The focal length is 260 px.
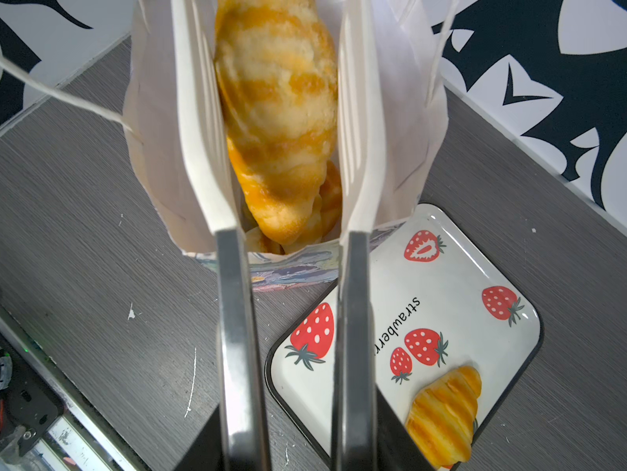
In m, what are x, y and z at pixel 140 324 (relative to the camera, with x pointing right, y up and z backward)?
(-0.234, -0.112, -0.349)

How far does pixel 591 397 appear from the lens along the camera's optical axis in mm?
396

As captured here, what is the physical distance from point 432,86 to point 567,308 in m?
0.460

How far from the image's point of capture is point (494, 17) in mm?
382

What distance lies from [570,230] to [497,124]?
0.204m

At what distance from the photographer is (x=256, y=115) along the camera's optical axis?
108 millimetres

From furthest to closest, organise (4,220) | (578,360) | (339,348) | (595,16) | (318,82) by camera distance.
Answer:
(578,360) > (4,220) > (595,16) > (318,82) > (339,348)

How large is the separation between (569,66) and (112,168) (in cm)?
66.0

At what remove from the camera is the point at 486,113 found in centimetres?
47.3

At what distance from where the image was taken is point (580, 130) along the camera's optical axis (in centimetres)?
40.8

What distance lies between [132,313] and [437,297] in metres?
0.433

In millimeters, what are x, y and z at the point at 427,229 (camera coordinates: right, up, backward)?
(177, 8, -417)

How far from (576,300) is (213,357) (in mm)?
557

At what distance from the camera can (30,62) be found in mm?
400

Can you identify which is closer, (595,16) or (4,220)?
(595,16)

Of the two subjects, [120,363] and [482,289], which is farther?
[482,289]

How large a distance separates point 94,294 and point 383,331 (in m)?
0.402

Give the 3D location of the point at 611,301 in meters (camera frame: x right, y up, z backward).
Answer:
(0.474, -0.097, -0.431)

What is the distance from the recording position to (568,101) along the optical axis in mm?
394

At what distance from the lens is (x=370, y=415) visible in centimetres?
6.3

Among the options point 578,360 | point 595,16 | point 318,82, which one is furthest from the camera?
point 578,360

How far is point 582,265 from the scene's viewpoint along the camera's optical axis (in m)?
0.438
